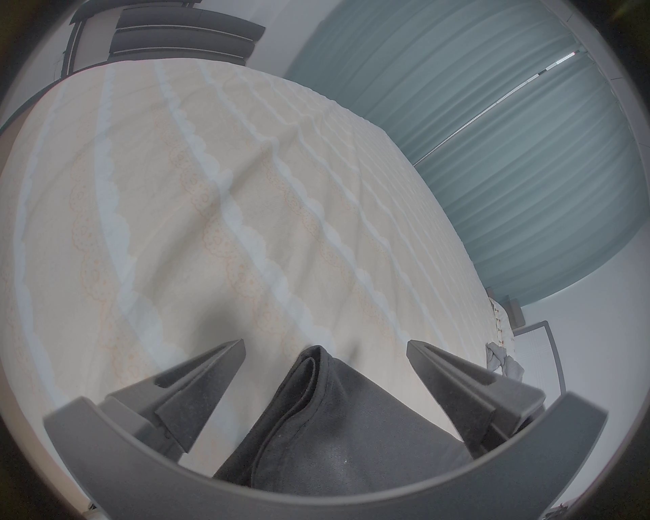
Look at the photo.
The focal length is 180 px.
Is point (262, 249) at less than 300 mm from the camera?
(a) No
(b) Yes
b
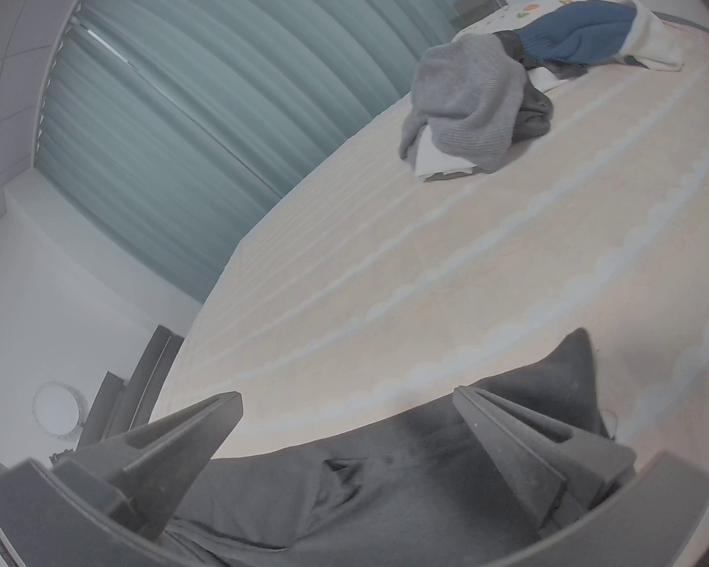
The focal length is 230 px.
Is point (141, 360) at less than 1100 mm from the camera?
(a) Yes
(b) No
b
